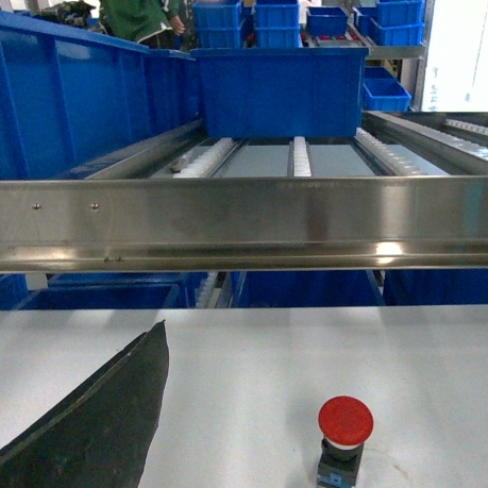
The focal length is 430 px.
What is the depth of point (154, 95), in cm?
82.4
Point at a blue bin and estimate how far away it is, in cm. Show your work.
Position in the image: (249, 84)
Endpoints: (202, 93), (359, 91)
Apparent size = sqrt((359 - 202)**2 + (93 - 91)**2) = 157 px
Real size ~ 32.2 cm
Depth = focal length * real size / apparent size = 430 * 32.2 / 157 = 88.2 cm
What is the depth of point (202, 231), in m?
0.425
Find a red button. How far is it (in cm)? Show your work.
Position in the image: (347, 421)
Endpoints: (318, 421), (372, 421)
Apparent size = 372 - 318 = 54 px
Real size ~ 3.8 cm
Depth = focal length * real size / apparent size = 430 * 3.8 / 54 = 30.3 cm
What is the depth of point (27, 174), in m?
0.448
